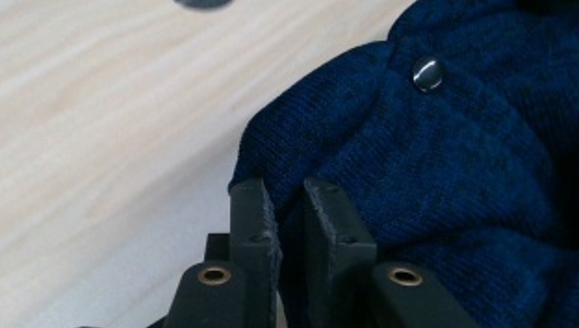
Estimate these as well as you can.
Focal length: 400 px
Quick one: the surface at (60, 75) or the surface at (411, 17), which is farther out from the camera? the surface at (60, 75)
How much distance separates the camera from the metal snap seen at (427, 75)? 117 mm
Distance from camera: which is greater, the surface at (565, 180) or the garment seen at (468, 178)? the surface at (565, 180)
Does the surface at (557, 128) appear closer to the camera than the surface at (82, 60) in this picture? Reply YES or NO. YES
Check the photo: how much farther is the surface at (106, 312) than the surface at (561, 125)? 38 mm
